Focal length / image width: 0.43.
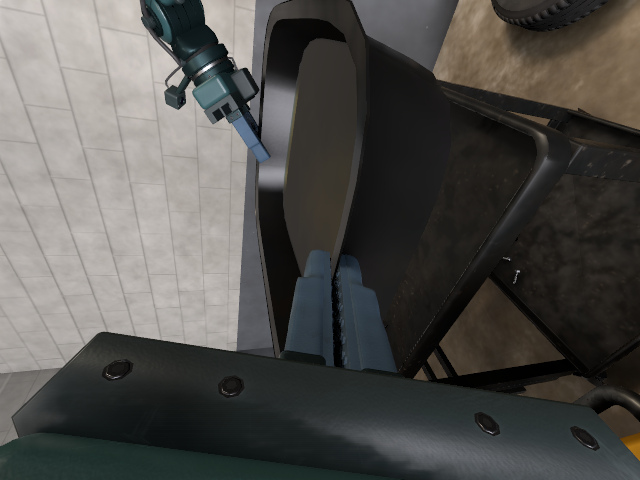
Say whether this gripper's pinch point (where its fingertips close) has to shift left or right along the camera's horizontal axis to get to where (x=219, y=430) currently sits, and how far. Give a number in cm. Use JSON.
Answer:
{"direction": "left", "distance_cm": 2.2}

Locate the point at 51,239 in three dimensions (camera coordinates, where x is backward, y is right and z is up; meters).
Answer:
(-1.924, -1.772, 0.003)

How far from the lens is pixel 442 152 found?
0.494 ft

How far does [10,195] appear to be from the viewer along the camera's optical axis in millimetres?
1705

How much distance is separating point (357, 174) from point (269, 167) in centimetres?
40.4

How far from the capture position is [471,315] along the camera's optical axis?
4.973 feet

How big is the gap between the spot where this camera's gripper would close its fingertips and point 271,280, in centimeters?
24.6

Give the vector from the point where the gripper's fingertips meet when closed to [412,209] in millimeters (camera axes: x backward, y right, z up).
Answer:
(-5, 44, 32)

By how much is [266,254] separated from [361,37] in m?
0.343

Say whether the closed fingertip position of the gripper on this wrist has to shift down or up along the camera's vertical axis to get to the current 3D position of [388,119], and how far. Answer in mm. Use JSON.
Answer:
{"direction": "up", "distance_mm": 68}

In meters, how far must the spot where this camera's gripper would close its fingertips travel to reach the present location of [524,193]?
0.358

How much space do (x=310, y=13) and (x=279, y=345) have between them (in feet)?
0.933

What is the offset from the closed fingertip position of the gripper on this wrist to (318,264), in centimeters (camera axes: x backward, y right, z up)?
(2.0, -0.6, 0.4)

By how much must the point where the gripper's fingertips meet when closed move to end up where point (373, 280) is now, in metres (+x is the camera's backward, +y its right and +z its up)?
(-0.026, 0.027, -0.010)

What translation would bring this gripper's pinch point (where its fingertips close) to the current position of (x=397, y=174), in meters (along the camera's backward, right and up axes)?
(0.012, 0.032, 0.046)

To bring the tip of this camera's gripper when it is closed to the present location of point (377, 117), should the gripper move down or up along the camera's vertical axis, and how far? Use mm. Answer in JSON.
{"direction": "up", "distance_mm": 68}

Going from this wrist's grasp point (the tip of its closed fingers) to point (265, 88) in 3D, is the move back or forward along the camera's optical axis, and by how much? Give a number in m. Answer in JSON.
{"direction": "forward", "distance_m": 0.274}

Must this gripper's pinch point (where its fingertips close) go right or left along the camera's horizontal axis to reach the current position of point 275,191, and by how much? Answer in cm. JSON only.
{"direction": "left", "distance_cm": 8.3}

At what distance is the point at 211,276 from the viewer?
243.8 centimetres

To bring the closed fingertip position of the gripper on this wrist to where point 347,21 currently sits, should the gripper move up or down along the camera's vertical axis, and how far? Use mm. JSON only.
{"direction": "up", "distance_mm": 112}
